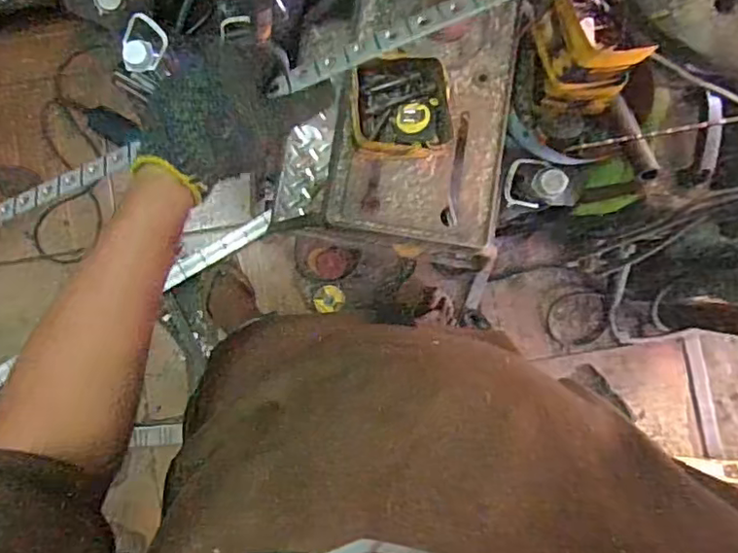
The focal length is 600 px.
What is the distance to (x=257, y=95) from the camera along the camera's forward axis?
3.596ft

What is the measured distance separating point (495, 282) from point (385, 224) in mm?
608

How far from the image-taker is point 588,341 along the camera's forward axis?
1368mm

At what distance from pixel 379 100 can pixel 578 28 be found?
0.27 metres

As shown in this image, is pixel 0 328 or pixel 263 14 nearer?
pixel 263 14

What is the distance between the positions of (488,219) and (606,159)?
0.30 m

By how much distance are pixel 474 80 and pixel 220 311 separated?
722 millimetres

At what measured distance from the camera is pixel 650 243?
1084mm

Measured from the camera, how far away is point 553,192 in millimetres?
1018

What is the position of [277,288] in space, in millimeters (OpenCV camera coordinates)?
(-201, 25, 1290)

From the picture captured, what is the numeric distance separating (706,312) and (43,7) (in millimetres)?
1375

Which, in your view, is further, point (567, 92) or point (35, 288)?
point (35, 288)

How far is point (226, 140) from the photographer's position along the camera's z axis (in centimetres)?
113.3

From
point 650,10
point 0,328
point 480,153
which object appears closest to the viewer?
point 650,10

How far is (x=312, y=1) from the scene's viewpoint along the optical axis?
0.99 metres

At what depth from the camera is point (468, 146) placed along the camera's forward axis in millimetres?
838

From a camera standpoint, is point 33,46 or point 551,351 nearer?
point 33,46

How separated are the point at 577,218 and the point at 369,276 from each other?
42.6cm

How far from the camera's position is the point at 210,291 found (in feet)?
4.11

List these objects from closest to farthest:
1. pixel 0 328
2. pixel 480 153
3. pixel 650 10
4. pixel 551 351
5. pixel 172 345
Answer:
pixel 650 10 < pixel 480 153 < pixel 0 328 < pixel 172 345 < pixel 551 351

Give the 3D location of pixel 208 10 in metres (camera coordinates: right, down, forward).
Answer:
(-0.281, -0.470, 0.991)

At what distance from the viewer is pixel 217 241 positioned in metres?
1.23

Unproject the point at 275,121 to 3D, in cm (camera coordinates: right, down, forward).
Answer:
(-18.3, -30.4, 113.8)
